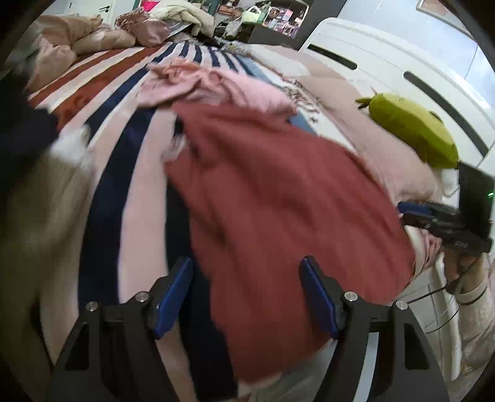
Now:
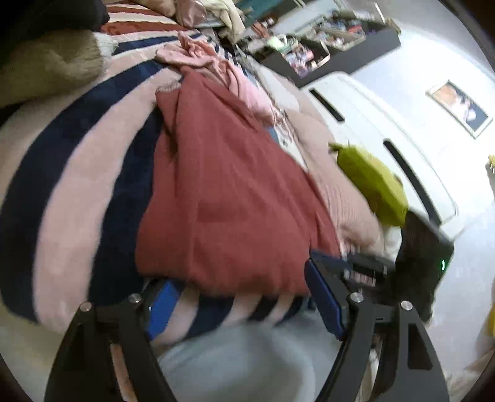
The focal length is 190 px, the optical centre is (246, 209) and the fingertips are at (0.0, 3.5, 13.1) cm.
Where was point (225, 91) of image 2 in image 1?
[231, 108]
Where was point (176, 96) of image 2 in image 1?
[188, 160]
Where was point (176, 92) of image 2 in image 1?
[185, 155]
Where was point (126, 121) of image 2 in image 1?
[146, 225]
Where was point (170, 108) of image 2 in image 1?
[187, 180]
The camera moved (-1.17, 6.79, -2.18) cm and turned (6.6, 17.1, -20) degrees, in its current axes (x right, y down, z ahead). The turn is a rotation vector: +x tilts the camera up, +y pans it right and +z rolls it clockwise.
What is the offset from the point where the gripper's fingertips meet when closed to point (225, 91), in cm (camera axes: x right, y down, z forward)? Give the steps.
Match in image 1: (231, 108)
Lens distortion: too large to triangulate
Depth ~ 23.6 cm
Right of the camera ~ -2.9 cm
Down from the camera ~ -17.0 cm
Offset = (right, down, depth) - fingertips = (-2.9, -17.0, 23.6) - (0.0, 3.5, 13.1) = (-2.9, -20.5, 10.5) cm
Between the fingers? no
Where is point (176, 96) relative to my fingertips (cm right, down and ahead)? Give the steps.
Match in image 1: (188, 160)
Lens distortion: too large to triangulate
Depth ~ 16.2 cm
Right of the camera ~ -7.2 cm
Down from the camera ~ -11.7 cm
Offset = (right, down, depth) - fingertips = (-7.2, -11.7, 16.2) - (0.0, 3.5, 13.1) = (-7.2, -15.2, 3.1) cm
Between the fingers? no
